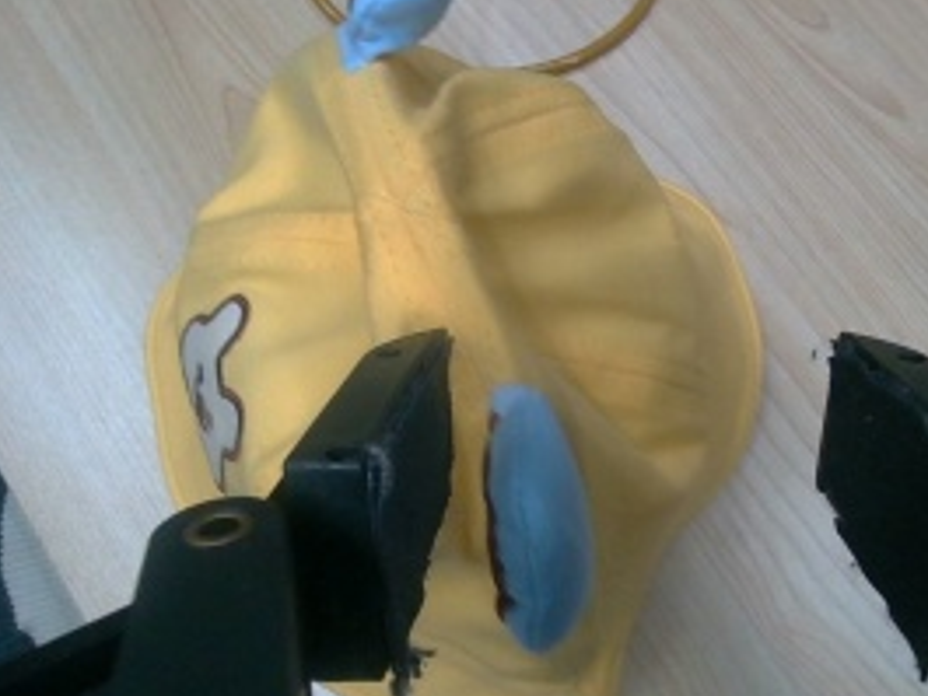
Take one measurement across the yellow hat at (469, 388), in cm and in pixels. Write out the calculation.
True size: about 17.8 cm
Endpoints: (187, 255), (706, 501)
Apparent size = sqrt((706 - 187)^2 + (501 - 255)^2) = 574 px
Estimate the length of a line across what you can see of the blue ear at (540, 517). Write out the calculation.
True size: about 1.6 cm
Endpoints: (491, 523), (585, 512)
Apparent size = sqrt((585 - 491)^2 + (523 - 512)^2) = 95 px
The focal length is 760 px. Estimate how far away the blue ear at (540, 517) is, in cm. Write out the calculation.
Distance from the camera = focal length * true size / apparent size = 760 * 1.6 / 95 = 12.8 cm
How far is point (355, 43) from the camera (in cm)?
15.5
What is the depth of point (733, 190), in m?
0.298
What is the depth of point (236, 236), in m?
0.181
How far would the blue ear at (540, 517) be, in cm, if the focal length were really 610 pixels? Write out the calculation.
Distance from the camera = focal length * true size / apparent size = 610 * 1.6 / 95 = 10.3 cm
